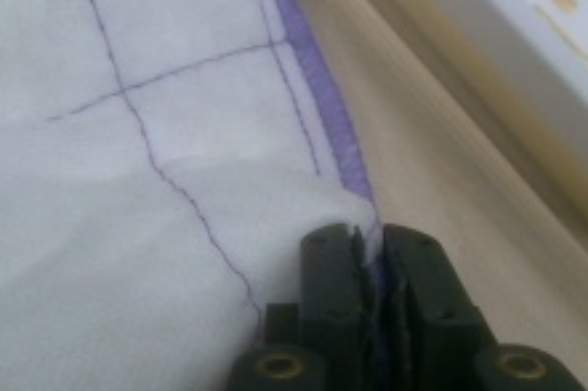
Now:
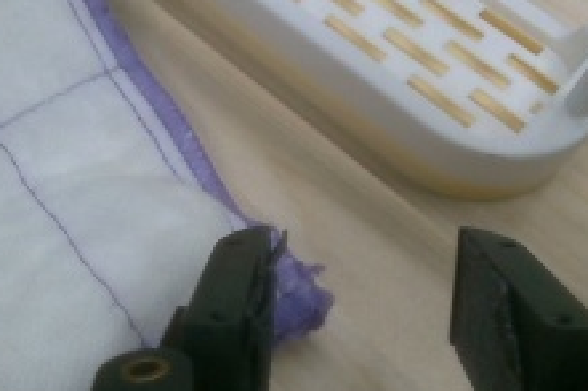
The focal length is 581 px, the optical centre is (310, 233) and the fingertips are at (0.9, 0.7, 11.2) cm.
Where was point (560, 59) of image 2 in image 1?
out of view
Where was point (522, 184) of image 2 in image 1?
out of view
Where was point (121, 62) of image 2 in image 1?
[289, 34]
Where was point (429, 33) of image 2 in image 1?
out of view
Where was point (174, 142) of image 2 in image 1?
[333, 153]
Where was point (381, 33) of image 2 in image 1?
out of view
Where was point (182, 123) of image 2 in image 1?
[347, 131]
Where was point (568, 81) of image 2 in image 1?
out of view
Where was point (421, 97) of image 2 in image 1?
out of view
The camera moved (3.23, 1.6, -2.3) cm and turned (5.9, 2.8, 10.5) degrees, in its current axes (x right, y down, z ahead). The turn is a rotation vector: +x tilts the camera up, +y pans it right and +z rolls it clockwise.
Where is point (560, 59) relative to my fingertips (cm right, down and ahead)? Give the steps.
Match in image 1: out of view, so can't triangulate
Depth by eye ≈ 16.9 cm
Right of the camera = (x - centre x) · depth / focal length = (560 - 310) · 16.9 / 581 = 7.3 cm
Down from the camera = (y - centre y) · depth / focal length = (59 - 233) · 16.9 / 581 = -5.1 cm
Offset = (right, down, depth) - fingertips = (7.3, -5.1, 16.9) - (0.9, 0.7, 11.2) = (6.4, -5.8, 5.7) cm
Between the fingers? no
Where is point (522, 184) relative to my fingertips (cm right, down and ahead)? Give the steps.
Match in image 1: out of view, so can't triangulate
Depth by eye ≈ 15.5 cm
Right of the camera = (x - centre x) · depth / focal length = (522 - 310) · 15.5 / 581 = 5.7 cm
Down from the camera = (y - centre y) · depth / focal length = (184 - 233) · 15.5 / 581 = -1.3 cm
Offset = (right, down, depth) - fingertips = (5.7, -1.3, 15.5) - (0.9, 0.7, 11.2) = (4.8, -2.0, 4.3) cm
Between the fingers? no
